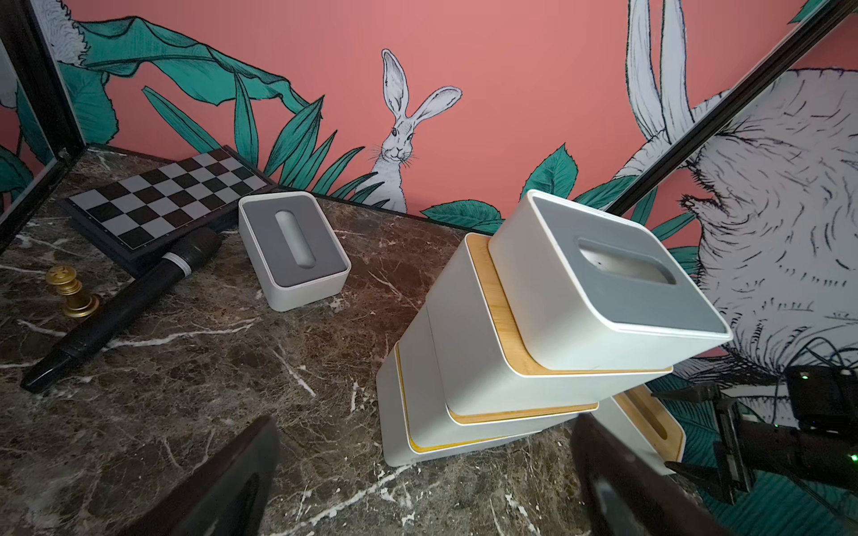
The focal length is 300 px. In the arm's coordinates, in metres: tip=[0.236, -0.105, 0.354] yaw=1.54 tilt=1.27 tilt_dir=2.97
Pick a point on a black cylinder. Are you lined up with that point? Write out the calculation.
Black cylinder: at (121, 315)
Spot straight below the gripper: (289, 529)
Error right in the image ≈ -0.241 m
Error up in the image ≈ 0.170 m
Image right, in the arm's axes = (cos(yaw), sin(yaw)) = (cos(1.54), sin(1.54)) = (0.031, 1.000)
Image up, in the arm's axes = (-sin(yaw), cos(yaw)) = (-1.000, 0.031)
Move = error right · image right + error up · image up = -0.241 · (0.031, 1.000) + 0.170 · (-1.000, 0.031) = (-0.177, -0.236) m
Goal = tip + move = (0.236, -0.105) + (-0.177, -0.236) = (0.059, -0.341) m
Length of the move = √((-0.177)² + (-0.236)²) = 0.295 m
Lined up (within 0.02 m)? 0.295 ≥ 0.02, so no
